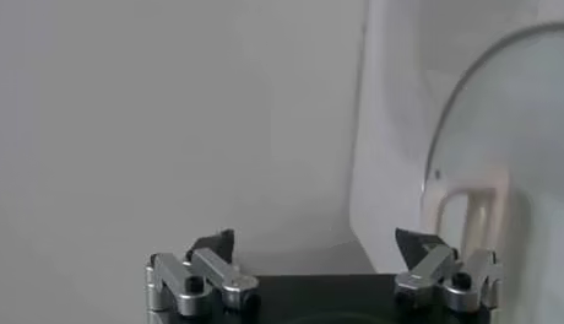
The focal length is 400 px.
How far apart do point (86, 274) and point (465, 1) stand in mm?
733

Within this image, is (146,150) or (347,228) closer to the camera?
(146,150)

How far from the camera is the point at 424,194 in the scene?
426 mm

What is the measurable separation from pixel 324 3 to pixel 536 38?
1.425ft

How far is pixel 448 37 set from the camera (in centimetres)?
38.2

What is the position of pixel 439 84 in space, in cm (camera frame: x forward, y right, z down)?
(40.0, 16.0, -7.9)

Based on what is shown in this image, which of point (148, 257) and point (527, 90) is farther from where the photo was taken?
point (148, 257)

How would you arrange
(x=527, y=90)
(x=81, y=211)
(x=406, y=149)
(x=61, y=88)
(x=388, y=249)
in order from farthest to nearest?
(x=81, y=211) → (x=61, y=88) → (x=388, y=249) → (x=406, y=149) → (x=527, y=90)

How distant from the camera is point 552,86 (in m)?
0.25

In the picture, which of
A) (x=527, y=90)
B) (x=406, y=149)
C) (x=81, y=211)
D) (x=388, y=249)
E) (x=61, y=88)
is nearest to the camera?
(x=527, y=90)

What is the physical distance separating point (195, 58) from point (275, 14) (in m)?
0.15

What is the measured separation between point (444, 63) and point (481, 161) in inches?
4.61

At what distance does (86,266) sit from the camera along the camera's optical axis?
737 mm

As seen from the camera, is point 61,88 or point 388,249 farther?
point 61,88

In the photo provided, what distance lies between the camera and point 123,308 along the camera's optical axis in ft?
2.51

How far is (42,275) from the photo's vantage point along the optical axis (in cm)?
73.4

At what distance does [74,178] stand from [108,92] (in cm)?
16.0

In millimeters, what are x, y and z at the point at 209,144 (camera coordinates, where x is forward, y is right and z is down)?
(694, -124, -31)

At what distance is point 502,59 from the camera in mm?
299

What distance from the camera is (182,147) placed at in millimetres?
692

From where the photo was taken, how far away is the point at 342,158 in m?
0.72

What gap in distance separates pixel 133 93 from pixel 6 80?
0.19 m

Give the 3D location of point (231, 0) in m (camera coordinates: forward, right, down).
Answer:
(0.633, -0.081, -0.257)
